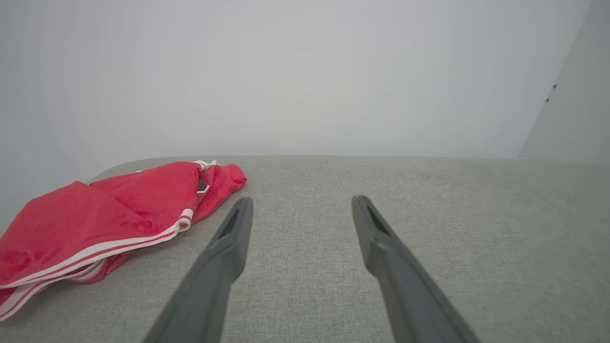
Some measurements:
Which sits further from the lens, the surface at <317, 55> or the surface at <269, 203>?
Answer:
the surface at <317, 55>
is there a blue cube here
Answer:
nope
